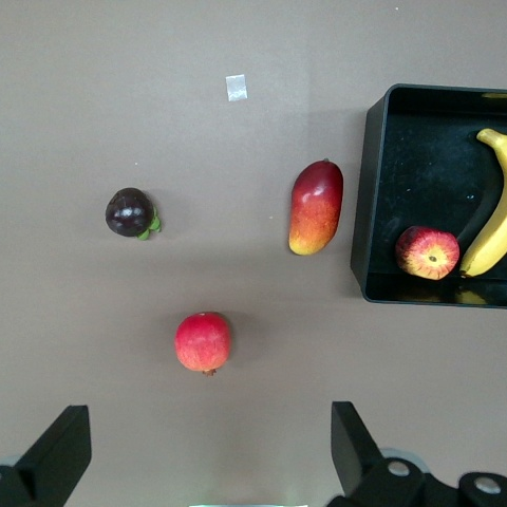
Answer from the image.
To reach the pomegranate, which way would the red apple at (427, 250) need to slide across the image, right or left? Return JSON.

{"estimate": "left"}

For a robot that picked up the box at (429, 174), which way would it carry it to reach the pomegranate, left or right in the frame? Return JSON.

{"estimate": "left"}

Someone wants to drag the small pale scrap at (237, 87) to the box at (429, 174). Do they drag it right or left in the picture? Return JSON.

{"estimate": "right"}

